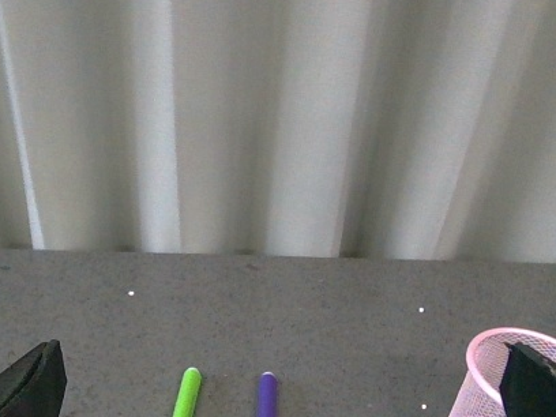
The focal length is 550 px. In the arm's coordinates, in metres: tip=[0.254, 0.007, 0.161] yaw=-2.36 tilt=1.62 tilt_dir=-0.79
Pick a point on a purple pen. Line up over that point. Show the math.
Purple pen: at (266, 409)
Going straight down, the gripper lands: below the picture
Offset right in the picture ≈ 0.028 m
Offset up in the picture ≈ 0.250 m
Picture right, in the arm's axes = (cos(yaw), sin(yaw)) = (cos(-2.36), sin(-2.36)) = (-0.710, -0.704)
Picture up, in the arm's axes = (-sin(yaw), cos(yaw)) = (0.704, -0.710)
Move = offset right × picture right + offset up × picture up = 0.028 × (-0.710, -0.704) + 0.250 × (0.704, -0.710) = (0.156, -0.197) m
Goal = tip + move = (0.254, 0.007) + (0.156, -0.197) = (0.410, -0.190) m
Length of the move = √(0.156² + (-0.197)²) = 0.251 m
Already lined up (within 0.02 m)? 0.251 ≥ 0.02, so no
